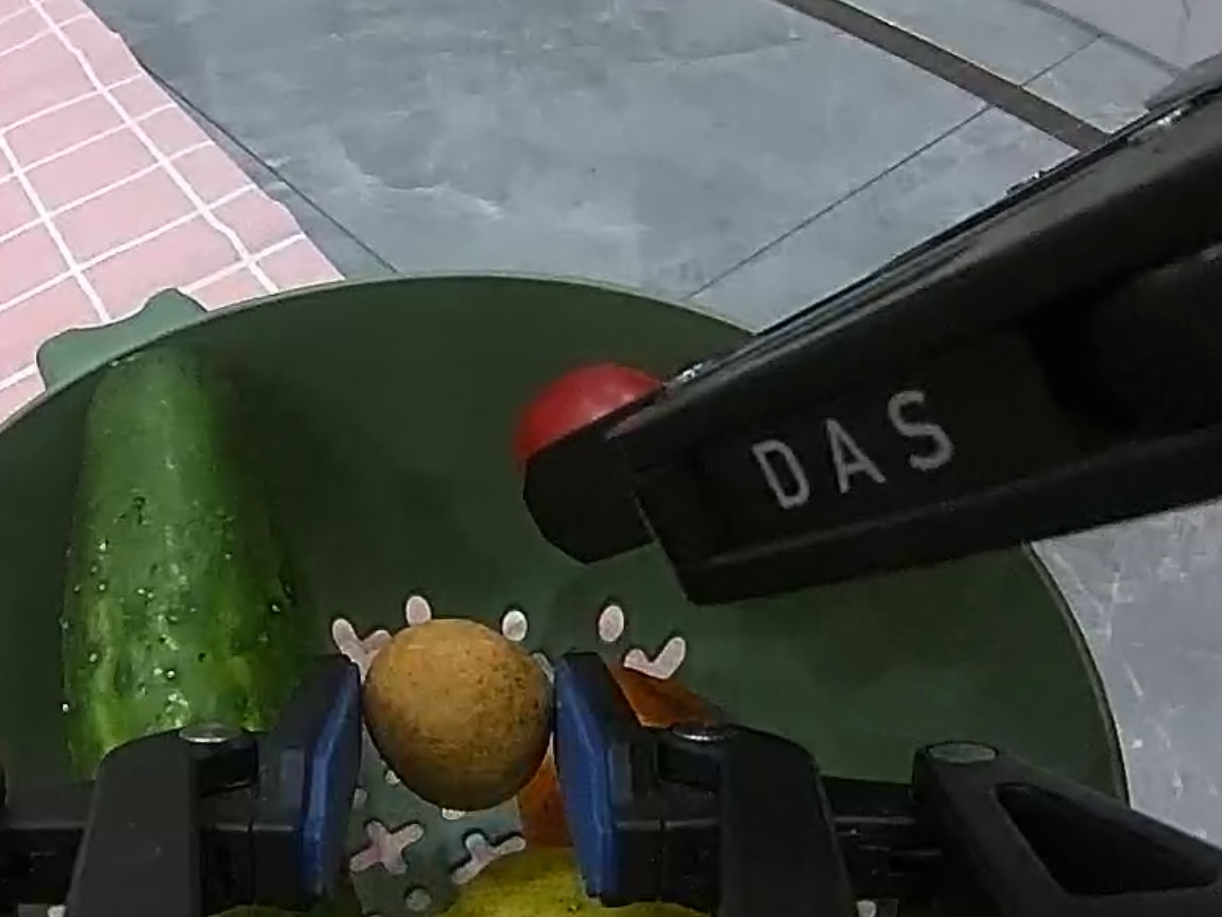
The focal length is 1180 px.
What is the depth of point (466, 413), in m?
0.227
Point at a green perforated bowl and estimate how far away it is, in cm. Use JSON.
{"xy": [380, 394], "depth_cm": 22.6}
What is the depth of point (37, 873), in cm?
9.2
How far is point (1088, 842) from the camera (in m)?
0.081
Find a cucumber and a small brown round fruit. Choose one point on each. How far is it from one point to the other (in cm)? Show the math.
Cucumber: at (178, 621), depth ≈ 16.3 cm
Small brown round fruit: at (459, 700), depth ≈ 14.4 cm
Gap in the image plane ≈ 4.1 cm
Depth gap = 16.3 - 14.4 = 1.9 cm
Distance = √(gap in the image plane² + depth gap²) = √(4.1² + 1.9²) = 4.5 cm
